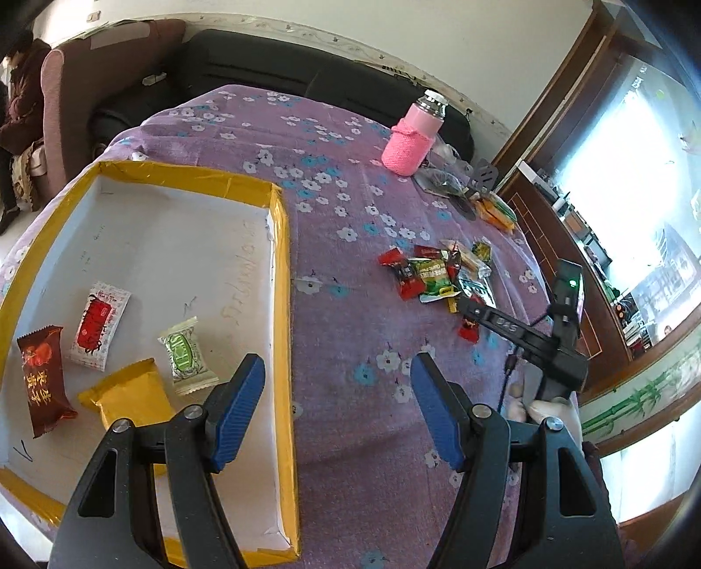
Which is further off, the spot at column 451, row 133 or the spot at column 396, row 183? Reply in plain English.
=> Seen from the camera, of the spot at column 451, row 133 and the spot at column 396, row 183 the further one is the spot at column 451, row 133.
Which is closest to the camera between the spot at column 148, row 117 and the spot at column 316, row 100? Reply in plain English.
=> Of the spot at column 148, row 117 and the spot at column 316, row 100, the camera is closer to the spot at column 148, row 117.
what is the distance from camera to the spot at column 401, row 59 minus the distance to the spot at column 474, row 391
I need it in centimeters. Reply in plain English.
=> Behind the spot at column 474, row 391, at a greater camera distance, sits the spot at column 401, row 59, by 90.1 centimeters.
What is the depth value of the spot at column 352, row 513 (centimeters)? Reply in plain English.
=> From the lens, the spot at column 352, row 513 is about 14.6 centimeters away.
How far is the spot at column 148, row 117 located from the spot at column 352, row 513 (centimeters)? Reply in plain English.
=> The spot at column 148, row 117 and the spot at column 352, row 513 sit about 144.1 centimeters from each other.
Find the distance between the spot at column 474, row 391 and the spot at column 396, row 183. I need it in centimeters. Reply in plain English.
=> The real-world distance between the spot at column 474, row 391 and the spot at column 396, row 183 is approximately 36.5 centimeters.
